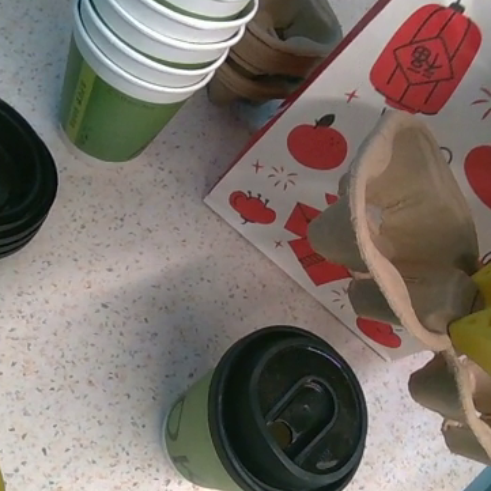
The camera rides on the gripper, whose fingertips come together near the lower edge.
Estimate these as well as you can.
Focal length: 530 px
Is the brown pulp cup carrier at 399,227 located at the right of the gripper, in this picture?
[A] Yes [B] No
[A]
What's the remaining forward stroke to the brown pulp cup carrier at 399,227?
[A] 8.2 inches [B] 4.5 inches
[A]
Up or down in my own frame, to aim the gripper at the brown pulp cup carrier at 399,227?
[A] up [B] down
[B]
